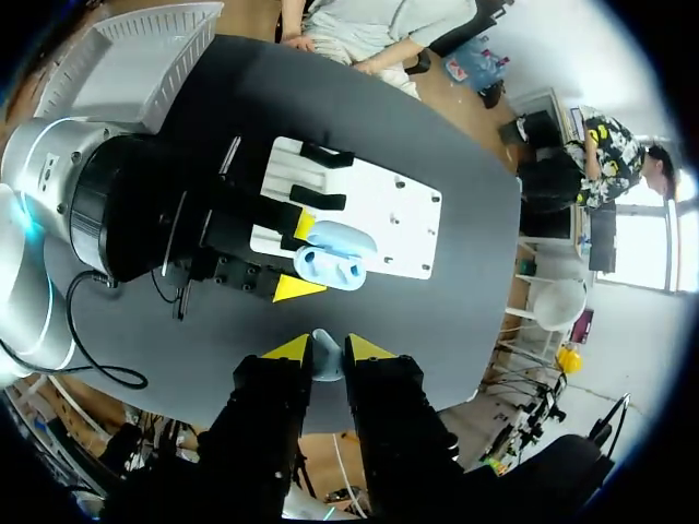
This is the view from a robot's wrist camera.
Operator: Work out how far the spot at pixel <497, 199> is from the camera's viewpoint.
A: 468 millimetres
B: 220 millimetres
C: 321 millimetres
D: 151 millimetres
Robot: A
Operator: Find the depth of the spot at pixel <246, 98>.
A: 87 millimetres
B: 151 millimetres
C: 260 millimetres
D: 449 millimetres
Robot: C
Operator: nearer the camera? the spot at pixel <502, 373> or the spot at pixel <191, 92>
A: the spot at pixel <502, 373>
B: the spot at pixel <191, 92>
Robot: B
